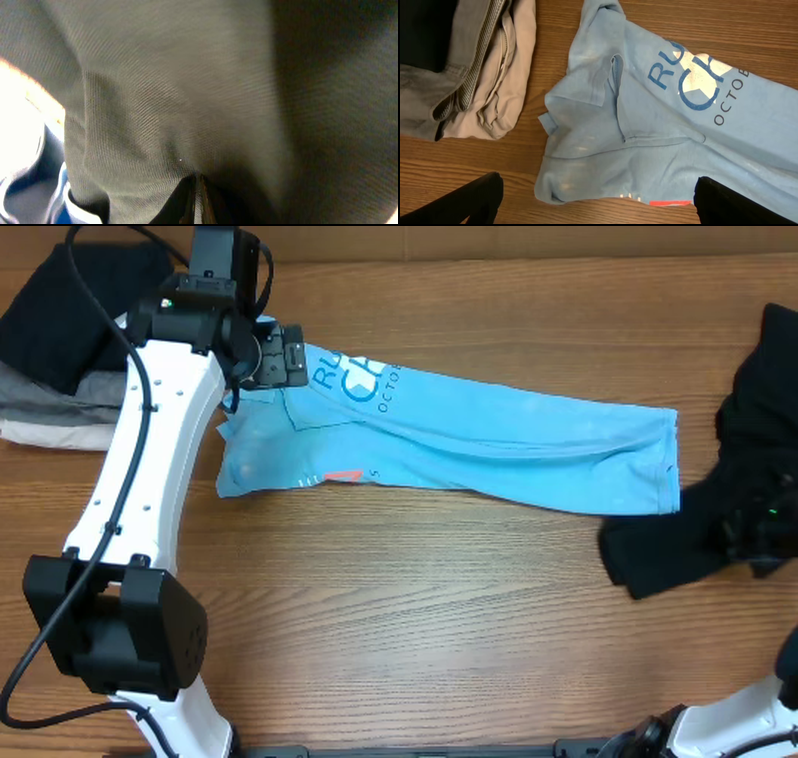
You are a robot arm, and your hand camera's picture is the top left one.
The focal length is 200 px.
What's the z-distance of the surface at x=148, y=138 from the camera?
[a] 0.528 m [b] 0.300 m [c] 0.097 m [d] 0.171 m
[c] 0.097 m
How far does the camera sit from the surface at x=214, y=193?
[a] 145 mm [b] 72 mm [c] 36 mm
[b] 72 mm
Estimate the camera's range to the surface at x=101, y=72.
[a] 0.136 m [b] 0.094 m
[b] 0.094 m
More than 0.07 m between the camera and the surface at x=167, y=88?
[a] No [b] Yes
[b] Yes
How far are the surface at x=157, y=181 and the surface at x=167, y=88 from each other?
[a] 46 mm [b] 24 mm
[a] 46 mm
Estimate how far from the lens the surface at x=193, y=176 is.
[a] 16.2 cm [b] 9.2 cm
[b] 9.2 cm
